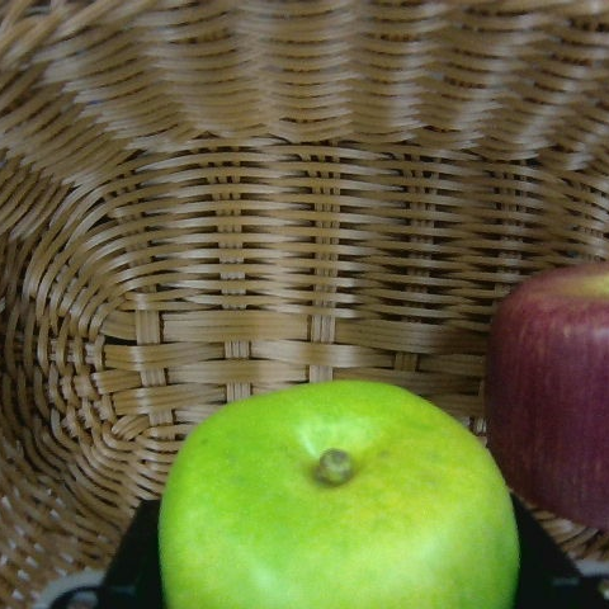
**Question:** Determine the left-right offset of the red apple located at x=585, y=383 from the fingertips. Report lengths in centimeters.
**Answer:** Maybe 8 centimeters right.

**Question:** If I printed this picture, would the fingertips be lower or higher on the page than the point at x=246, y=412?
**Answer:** In the picture, the fingertips appear lower than the point at x=246, y=412.

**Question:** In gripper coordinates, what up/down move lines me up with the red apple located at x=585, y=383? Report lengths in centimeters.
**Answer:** It's 3 centimeters up in the gripper's frame.

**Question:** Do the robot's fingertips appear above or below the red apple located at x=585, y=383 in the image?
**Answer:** In the image, the robot's fingertips are below the red apple located at x=585, y=383.

